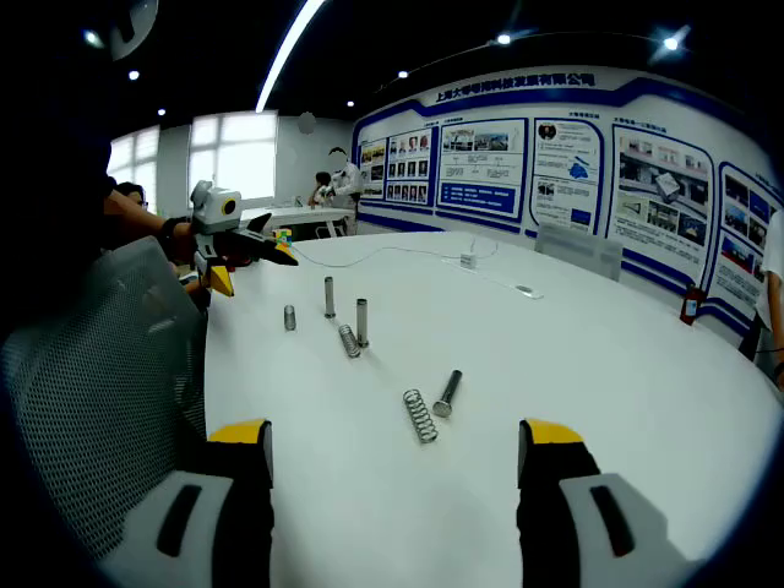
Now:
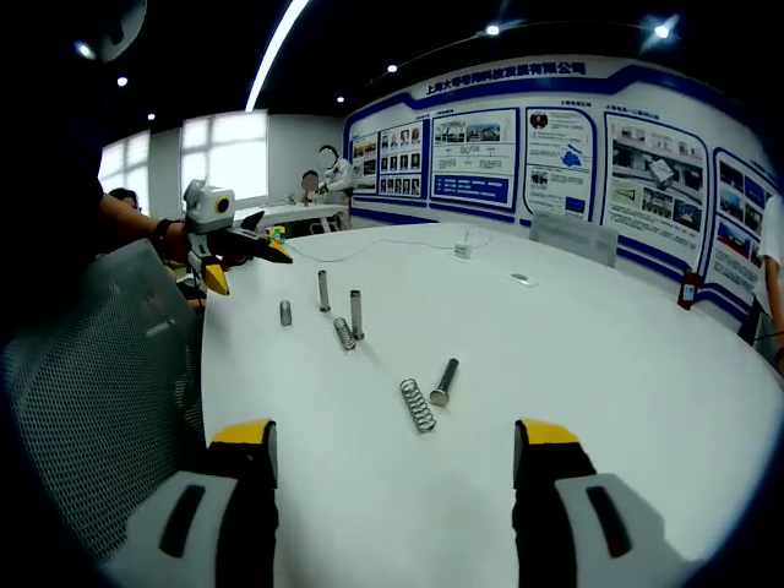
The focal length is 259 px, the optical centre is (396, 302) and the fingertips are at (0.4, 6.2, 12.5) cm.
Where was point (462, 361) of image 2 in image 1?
[466, 373]
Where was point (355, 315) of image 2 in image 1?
[361, 323]
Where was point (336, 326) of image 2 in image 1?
[341, 333]
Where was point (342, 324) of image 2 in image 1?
[347, 331]
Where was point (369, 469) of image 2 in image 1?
[371, 477]
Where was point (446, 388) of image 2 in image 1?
[449, 400]
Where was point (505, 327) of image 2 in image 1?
[508, 339]
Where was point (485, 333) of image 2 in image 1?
[489, 345]
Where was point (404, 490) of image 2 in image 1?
[405, 498]
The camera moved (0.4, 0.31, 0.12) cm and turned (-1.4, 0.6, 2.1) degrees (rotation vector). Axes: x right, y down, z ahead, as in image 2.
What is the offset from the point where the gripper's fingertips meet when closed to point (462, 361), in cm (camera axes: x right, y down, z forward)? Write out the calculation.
In image 1: (466, 373)
Lens distortion: small
Without the rotation = (466, 373) rotated by (1.4, -0.6, -2.1) degrees = (465, 364)
Parallax in x = 465 − 462 = 3 px, too small to triangulate
Depth by eye ≈ 26.4 cm
Right of the camera ≈ 7.0 cm
Down from the camera ≈ 6.4 cm
From the fingertips = (right, down, depth) − fingertips = (7.0, 6.4, 26.4) − (0.4, 6.2, 12.5) = (6.6, 0.2, 13.9) cm
Between the fingers? no
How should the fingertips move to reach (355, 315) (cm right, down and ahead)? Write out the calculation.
In image 1: (361, 323)
Lens distortion: small
Without the rotation = (361, 323) rotated by (1.4, -0.6, -2.1) degrees = (359, 318)
Parallax in x = 359 − 355 = 4 px, too small to triangulate
Depth by eye ≈ 28.6 cm
Right of the camera = (x − centre x) × depth ÷ focal length = (355 − 396) × 28.6 ÷ 259 = -4.5 cm
Down from the camera = (y − centre y) × depth ÷ focal length = (315 − 302) × 28.6 ÷ 259 = 1.4 cm
From the fingertips = (right, down, depth) − fingertips = (-4.5, 1.4, 28.6) − (0.4, 6.2, 12.5) = (-4.9, -4.8, 16.1) cm
Between the fingers? no
